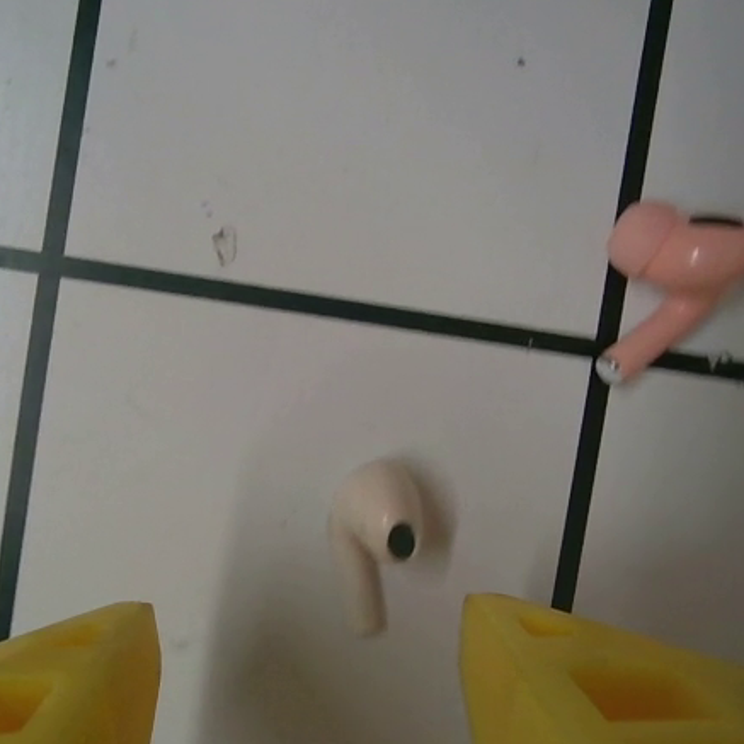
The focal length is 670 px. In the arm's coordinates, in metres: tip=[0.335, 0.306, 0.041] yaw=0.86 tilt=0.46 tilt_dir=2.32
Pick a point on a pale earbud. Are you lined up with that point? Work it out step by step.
Pale earbud: at (377, 538)
Going straight down, the gripper lands at: (295, 573)
Error right in the image ~ 0.013 m
Error up in the image ~ 0.008 m
Image right, in the arm's axes = (cos(yaw), sin(yaw)) = (cos(0.86), sin(0.86)) = (0.652, 0.758)
Image up, in the arm's axes = (-sin(yaw), cos(yaw)) = (-0.758, 0.652)
Move = error right * image right + error up * image up = 0.013 * (0.652, 0.758) + 0.008 * (-0.758, 0.652) = (0.002, 0.015) m
Goal = tip + move = (0.335, 0.306) + (0.002, 0.015) = (0.337, 0.321) m
Length of the move = sqrt(0.002**2 + 0.015**2) = 0.015 m
Lined up (within 0.02 m)? 0.015 < 0.02, so yes
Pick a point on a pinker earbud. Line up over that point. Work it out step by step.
Pinker earbud: at (675, 266)
Going straight down, the gripper lands at: (295, 573)
Error right in the image ~ 0.063 m
Error up in the image ~ 0.052 m
Image right, in the arm's axes = (cos(yaw), sin(yaw)) = (cos(0.86), sin(0.86)) = (0.652, 0.758)
Image up, in the arm's axes = (-sin(yaw), cos(yaw)) = (-0.758, 0.652)
Move = error right * image right + error up * image up = 0.063 * (0.652, 0.758) + 0.052 * (-0.758, 0.652) = (0.002, 0.082) m
Goal = tip + move = (0.335, 0.306) + (0.002, 0.082) = (0.337, 0.388) m
Length of the move = sqrt(0.002**2 + 0.082**2) = 0.082 m
Lined up before moving (within 0.02 m)? 0.082 >= 0.02, so no
